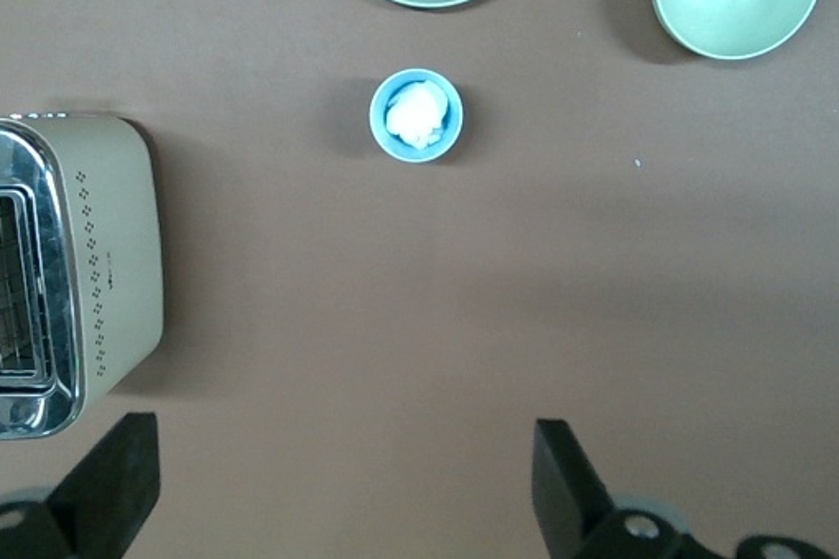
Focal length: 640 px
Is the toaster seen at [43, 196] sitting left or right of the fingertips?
Left

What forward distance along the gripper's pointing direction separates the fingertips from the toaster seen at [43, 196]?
30.1 cm

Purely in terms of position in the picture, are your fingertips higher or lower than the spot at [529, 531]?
Higher

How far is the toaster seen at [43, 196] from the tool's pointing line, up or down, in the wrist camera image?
Up by 4.8 cm

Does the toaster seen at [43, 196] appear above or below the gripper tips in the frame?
Above

